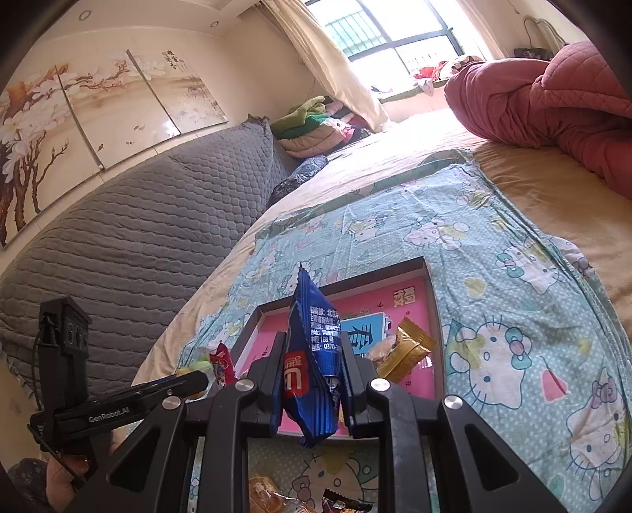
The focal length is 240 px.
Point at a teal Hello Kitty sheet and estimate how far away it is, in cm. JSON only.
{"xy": [512, 326], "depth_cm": 18.3}
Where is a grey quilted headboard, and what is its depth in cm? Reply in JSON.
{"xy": [139, 244], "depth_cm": 68.1}
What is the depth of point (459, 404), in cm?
6.2
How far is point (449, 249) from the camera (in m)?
0.320
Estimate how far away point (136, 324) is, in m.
0.593
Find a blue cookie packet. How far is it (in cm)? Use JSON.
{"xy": [312, 364], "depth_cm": 7.9}
